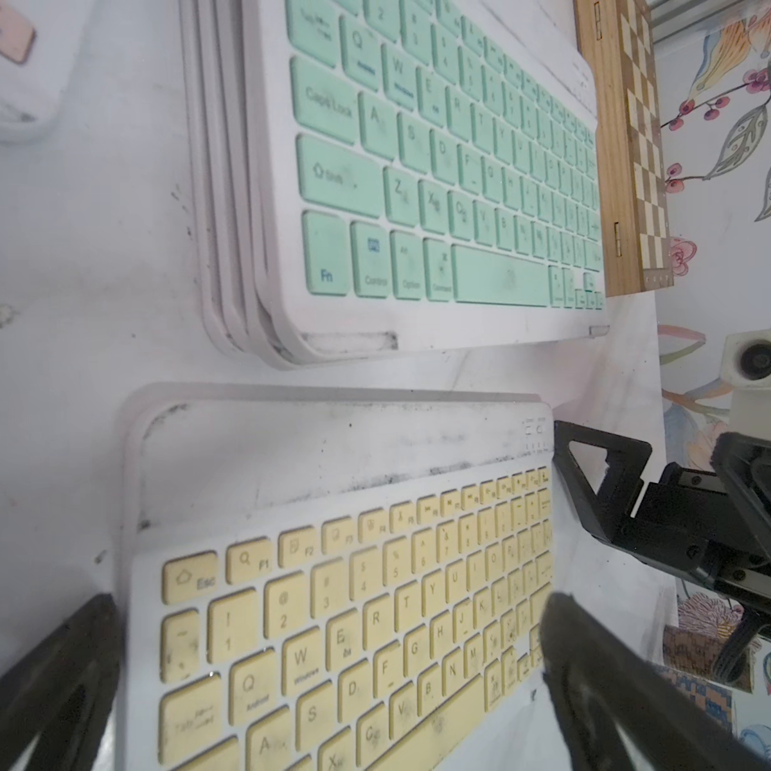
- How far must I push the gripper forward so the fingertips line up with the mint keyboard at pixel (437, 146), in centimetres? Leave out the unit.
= 9.5
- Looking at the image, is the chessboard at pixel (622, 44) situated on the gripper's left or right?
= right
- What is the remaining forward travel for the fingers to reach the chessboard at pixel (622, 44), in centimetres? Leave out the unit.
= 33.3
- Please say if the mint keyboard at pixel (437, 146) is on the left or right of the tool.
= right
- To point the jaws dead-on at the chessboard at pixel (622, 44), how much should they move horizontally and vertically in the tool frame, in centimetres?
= right by 21.9 and up by 15.1
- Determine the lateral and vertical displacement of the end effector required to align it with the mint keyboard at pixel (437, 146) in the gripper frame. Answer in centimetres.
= right by 3.4 and up by 8.7
